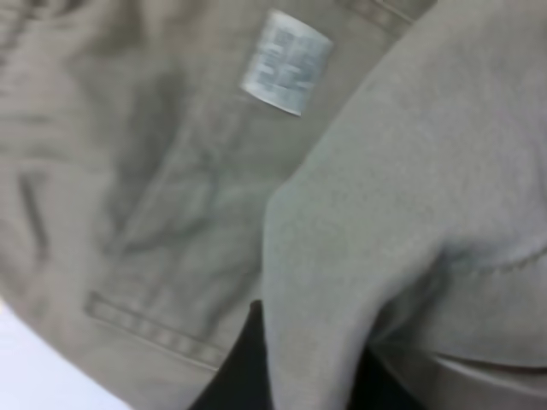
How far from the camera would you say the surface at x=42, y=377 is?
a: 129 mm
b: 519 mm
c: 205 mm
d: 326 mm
c
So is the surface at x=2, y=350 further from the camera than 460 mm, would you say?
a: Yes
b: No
b
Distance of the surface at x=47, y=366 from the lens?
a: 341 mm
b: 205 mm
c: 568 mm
b
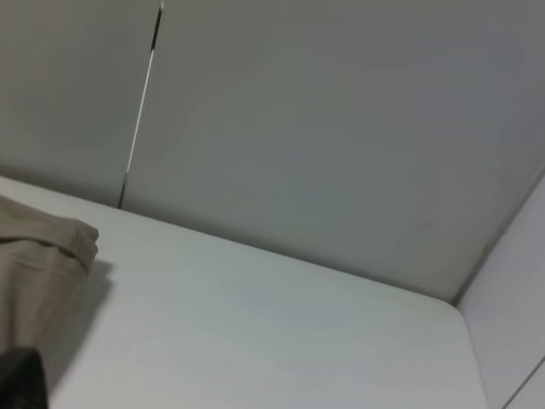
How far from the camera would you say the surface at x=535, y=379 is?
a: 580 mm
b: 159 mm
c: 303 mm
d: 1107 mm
a
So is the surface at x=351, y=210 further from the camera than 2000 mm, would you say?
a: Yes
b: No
b
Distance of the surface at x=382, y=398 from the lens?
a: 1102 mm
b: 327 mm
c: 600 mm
c
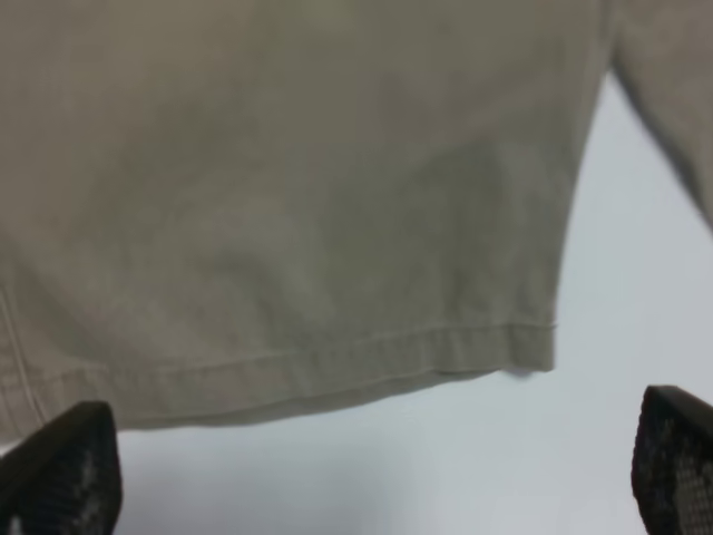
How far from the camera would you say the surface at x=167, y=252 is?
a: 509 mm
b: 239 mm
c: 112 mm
b
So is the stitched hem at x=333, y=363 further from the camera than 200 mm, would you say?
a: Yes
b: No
a
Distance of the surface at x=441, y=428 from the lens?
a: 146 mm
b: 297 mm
b
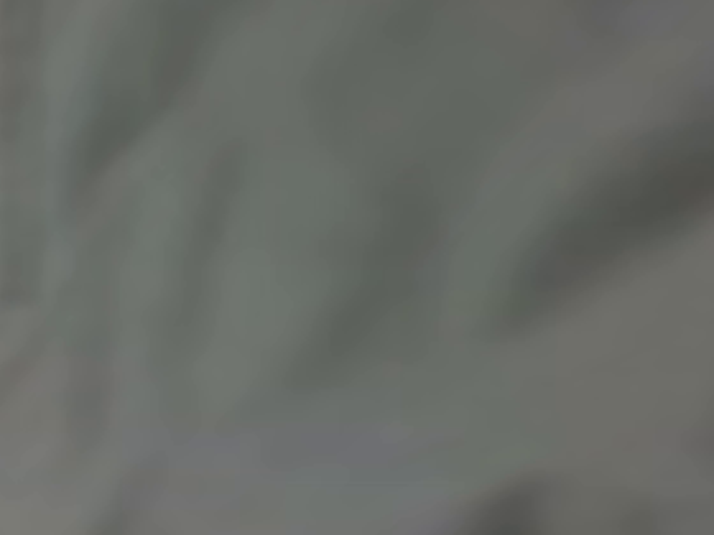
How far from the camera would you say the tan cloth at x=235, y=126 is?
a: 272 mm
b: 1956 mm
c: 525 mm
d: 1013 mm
a
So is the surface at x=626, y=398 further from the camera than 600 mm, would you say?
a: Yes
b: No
b
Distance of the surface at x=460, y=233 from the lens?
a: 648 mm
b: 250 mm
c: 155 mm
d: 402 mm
b
